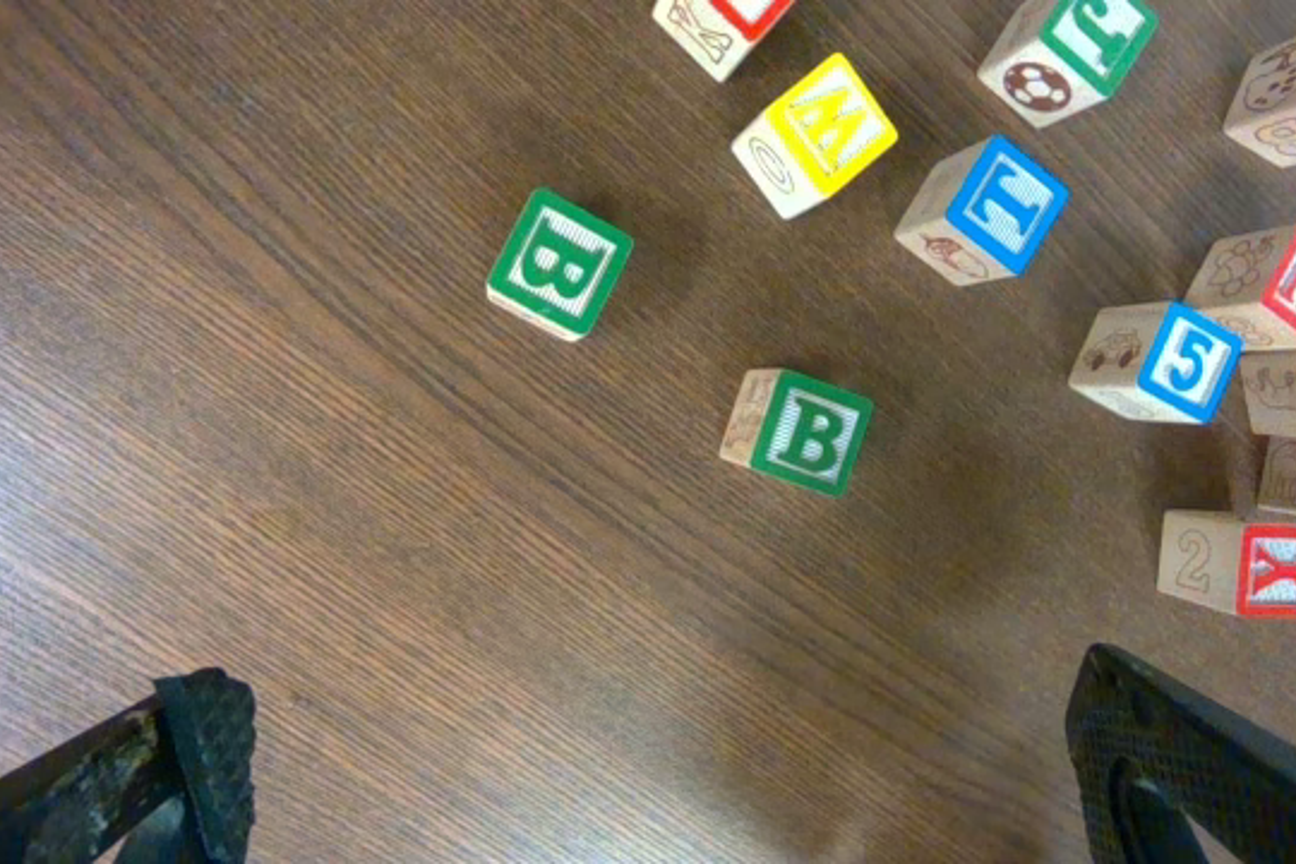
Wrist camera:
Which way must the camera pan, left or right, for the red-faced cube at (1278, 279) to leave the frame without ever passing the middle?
left

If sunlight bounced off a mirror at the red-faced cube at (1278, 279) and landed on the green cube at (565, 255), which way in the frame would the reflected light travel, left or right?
left

